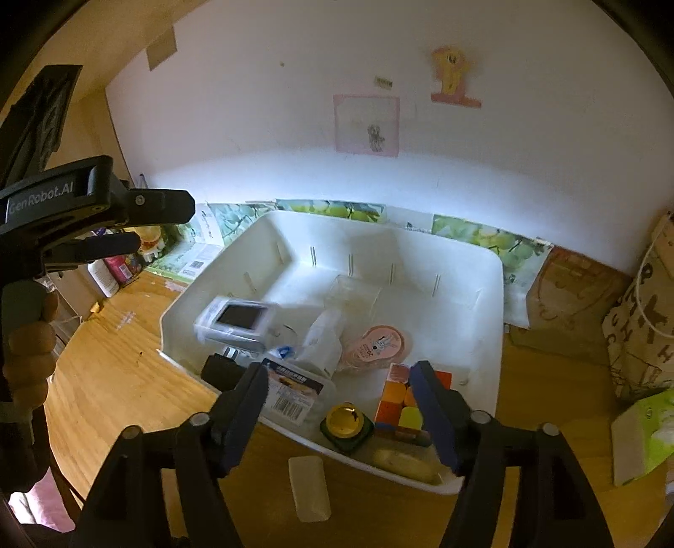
Please estimate how far the spot at pixel (222,326) lies from the spot at pixel (293,155). [inches]
=> 8.5
I'd like the distance from the camera to the spot at pixel (306,153). [inches]
=> 10.9
Kindly provide the distance between the spot at pixel (246,339) and the spot at pixel (306,153). [inches]
=> 8.7
how far the spot at pixel (349,194) from the spot at pixel (315,276)
[inches]
=> 4.9
Looking at this photo, is the spot at pixel (276,381) or the spot at pixel (293,155) farther from where the picture was taken?
=> spot at pixel (293,155)
Say the depth of the spot at pixel (349,194). [inches]
=> 11.7
Compare the spot at pixel (315,276) with the spot at pixel (222,326): which one is closer to the camera?
=> spot at pixel (222,326)
